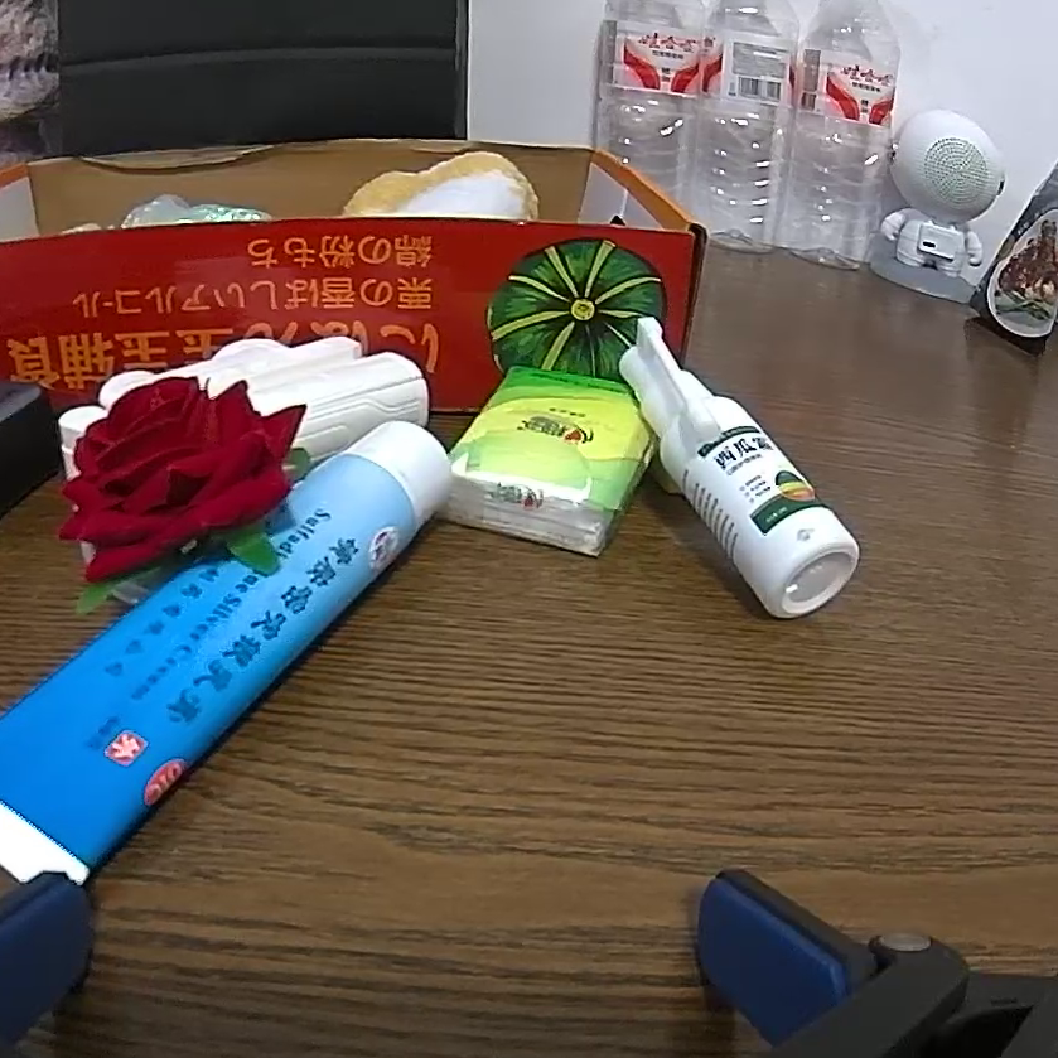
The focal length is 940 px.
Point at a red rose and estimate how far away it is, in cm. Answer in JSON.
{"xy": [177, 469], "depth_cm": 19.5}
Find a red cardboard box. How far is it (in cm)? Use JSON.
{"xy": [271, 312], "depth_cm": 29.1}
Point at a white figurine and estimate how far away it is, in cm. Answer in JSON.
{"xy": [940, 198], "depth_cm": 50.3}
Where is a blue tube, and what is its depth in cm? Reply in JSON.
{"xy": [208, 639], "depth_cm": 19.1}
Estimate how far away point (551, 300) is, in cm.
28.4
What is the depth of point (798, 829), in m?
0.17
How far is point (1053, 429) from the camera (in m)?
0.35
